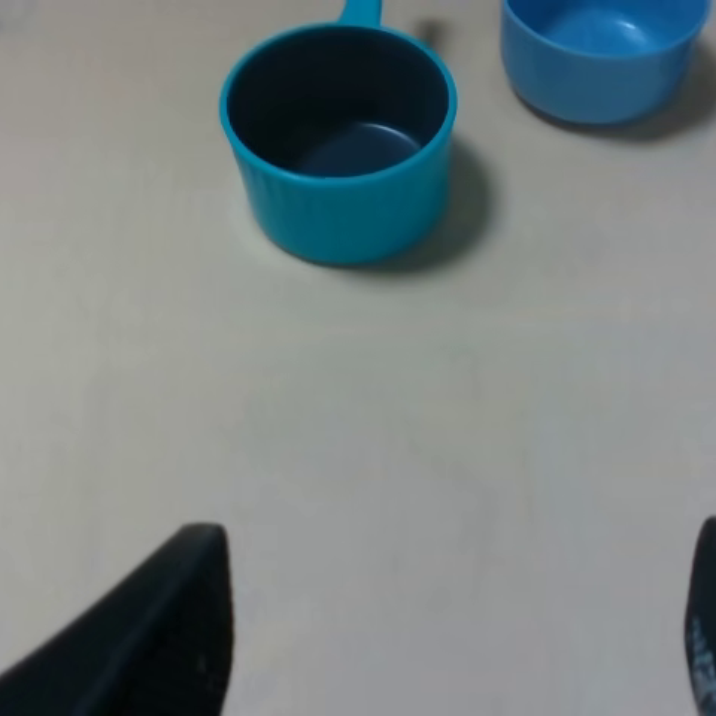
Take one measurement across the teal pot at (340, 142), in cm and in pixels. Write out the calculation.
Real size ≈ 11.9 cm
Edge pixels: (296, 31), (403, 249)
Size in pixels = √((403 − 296)² + (249 − 31)²) = 243 px
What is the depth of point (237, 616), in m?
0.356
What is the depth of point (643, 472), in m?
0.389
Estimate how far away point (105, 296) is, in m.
0.439
